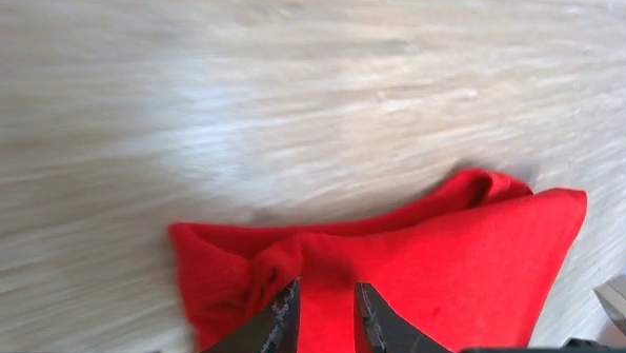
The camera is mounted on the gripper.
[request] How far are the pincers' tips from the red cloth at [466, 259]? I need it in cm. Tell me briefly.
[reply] Looks like 8.6 cm.
